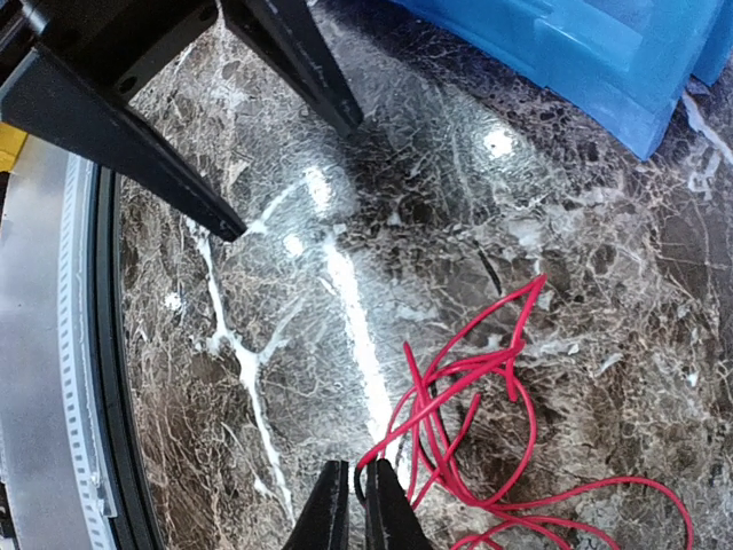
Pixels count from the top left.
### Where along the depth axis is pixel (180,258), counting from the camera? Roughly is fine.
21 centimeters

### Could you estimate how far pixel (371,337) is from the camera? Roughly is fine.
15 centimeters

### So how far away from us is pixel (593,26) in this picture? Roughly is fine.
7 centimeters

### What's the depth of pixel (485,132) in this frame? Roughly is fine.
14 centimeters

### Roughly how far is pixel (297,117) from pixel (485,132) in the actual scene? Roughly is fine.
10 centimeters

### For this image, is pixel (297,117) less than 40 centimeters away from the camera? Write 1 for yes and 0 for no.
1

